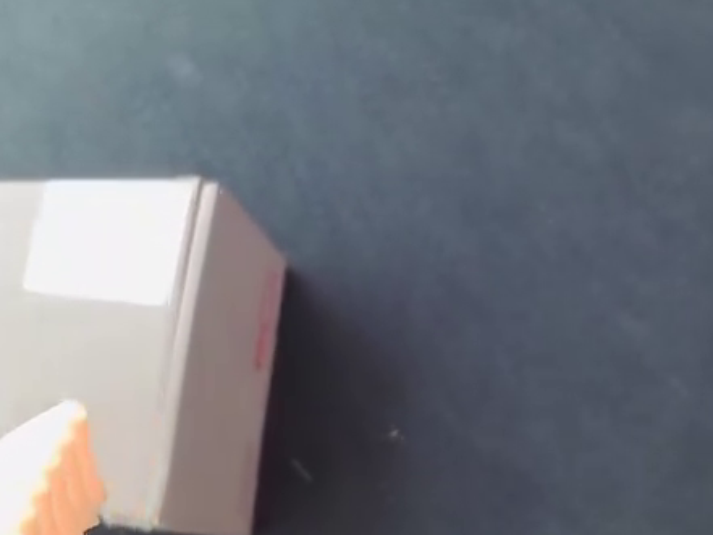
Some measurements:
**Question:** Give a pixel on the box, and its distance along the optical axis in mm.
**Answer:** x=80, y=338, 297 millimeters

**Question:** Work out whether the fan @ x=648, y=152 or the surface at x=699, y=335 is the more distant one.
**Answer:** can't see any fan

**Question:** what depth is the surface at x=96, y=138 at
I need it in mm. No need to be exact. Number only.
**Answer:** 460

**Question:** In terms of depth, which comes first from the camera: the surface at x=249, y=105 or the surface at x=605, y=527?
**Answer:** surface at x=605, y=527

